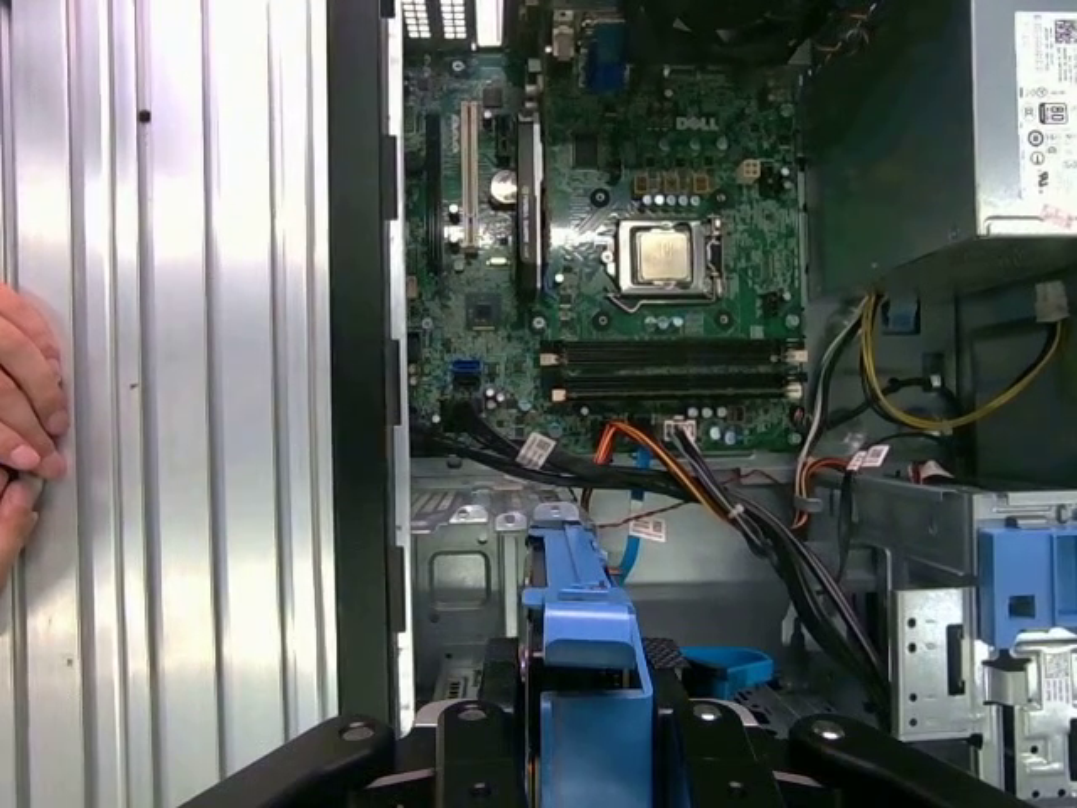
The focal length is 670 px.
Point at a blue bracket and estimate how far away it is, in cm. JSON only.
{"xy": [596, 733], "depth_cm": 11.6}
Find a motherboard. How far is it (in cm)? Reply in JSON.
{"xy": [603, 202], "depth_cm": 40.7}
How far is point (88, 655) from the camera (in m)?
0.403
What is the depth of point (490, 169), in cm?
40.1
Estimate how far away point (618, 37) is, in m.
0.373
